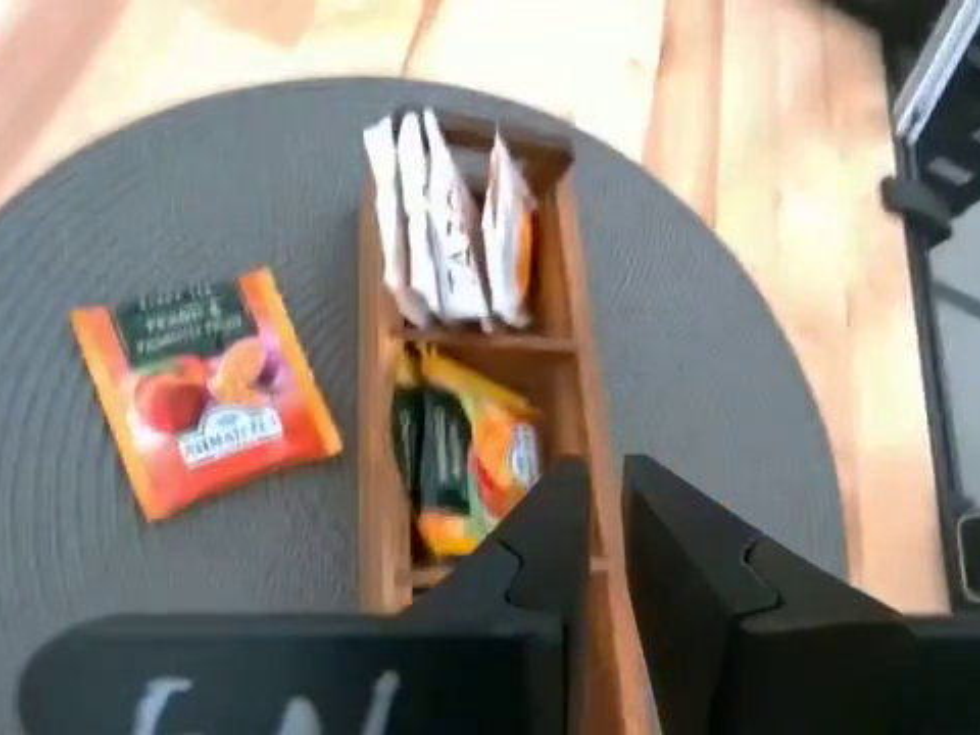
### Seen in the photo, is the orange sachet near (209, 395) positioned left or right of the tea bag near (509, 201)?
left

### If you start at the tea bag near (509, 201) and move toward the orange sachet near (209, 395) in the picture, do you go down or up?
down

